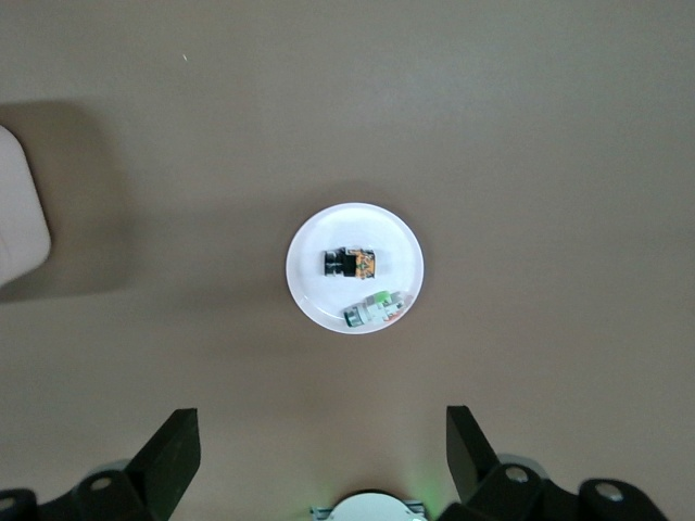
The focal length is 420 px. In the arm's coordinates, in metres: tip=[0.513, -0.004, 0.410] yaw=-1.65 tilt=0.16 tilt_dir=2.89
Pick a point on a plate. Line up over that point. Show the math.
Plate: at (351, 225)
Where the gripper would land: (346, 224)
Error right in the image ≈ 0.006 m
Error up in the image ≈ -0.001 m
Image right, in the arm's axes = (cos(yaw), sin(yaw)) = (cos(-1.65), sin(-1.65)) = (-0.079, -0.997)
Image up, in the arm's axes = (-sin(yaw), cos(yaw)) = (0.997, -0.079)
Move = error right · image right + error up · image up = 0.006 · (-0.079, -0.997) + (-0.001) · (0.997, -0.079) = (-0.001, -0.006) m
Goal = tip + move = (0.513, -0.004) + (-0.001, -0.006) = (0.512, -0.010) m
Length of the move = √((-0.001)² + (-0.006)²) = 0.006 m
Lined up before moving (within 0.02 m)? 0.006 < 0.02, so yes
